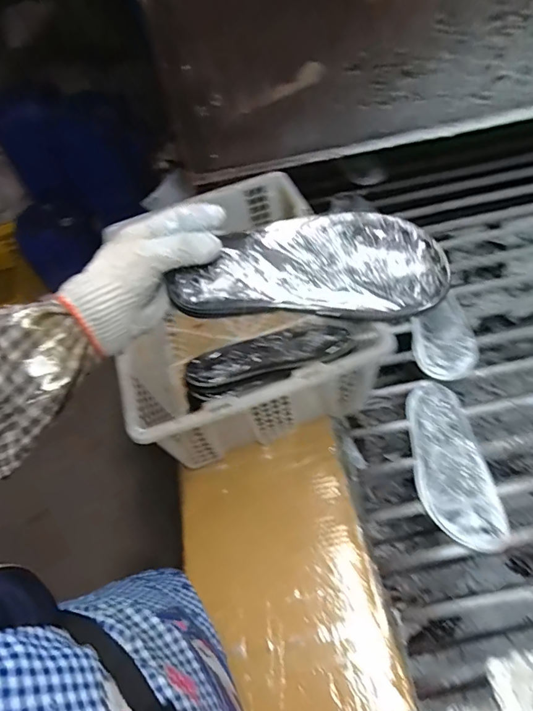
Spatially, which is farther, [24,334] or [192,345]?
[192,345]

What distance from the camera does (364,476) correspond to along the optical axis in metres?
0.669

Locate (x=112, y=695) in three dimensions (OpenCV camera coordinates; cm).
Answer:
(-8.8, 19.5, 26.0)

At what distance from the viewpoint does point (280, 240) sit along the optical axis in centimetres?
44.1

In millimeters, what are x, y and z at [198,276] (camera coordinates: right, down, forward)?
(-62, -72, 413)

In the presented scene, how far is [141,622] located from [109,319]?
0.250 meters

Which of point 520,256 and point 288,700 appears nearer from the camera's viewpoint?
point 288,700

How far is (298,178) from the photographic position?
1.147m

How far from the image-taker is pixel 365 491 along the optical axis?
65.6 centimetres

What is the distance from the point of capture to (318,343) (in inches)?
25.92

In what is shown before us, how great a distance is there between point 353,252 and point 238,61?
52.2 centimetres

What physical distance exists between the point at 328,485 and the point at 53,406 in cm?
40.0

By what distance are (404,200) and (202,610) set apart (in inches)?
38.14

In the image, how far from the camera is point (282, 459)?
0.665 meters

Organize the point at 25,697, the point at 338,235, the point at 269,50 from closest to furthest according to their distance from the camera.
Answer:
the point at 25,697
the point at 338,235
the point at 269,50

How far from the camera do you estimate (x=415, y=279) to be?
397 mm

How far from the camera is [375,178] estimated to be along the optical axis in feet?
3.752

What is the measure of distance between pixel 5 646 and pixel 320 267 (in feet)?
1.117

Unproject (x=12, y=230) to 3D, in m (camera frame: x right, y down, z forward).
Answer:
(-1.110, -0.545, 1.986)

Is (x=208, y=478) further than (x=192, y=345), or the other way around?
(x=192, y=345)

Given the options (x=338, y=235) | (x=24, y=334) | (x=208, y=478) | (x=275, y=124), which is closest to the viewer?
(x=24, y=334)

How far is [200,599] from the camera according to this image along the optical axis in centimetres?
56.1

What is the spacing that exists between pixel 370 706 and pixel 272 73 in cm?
89.6
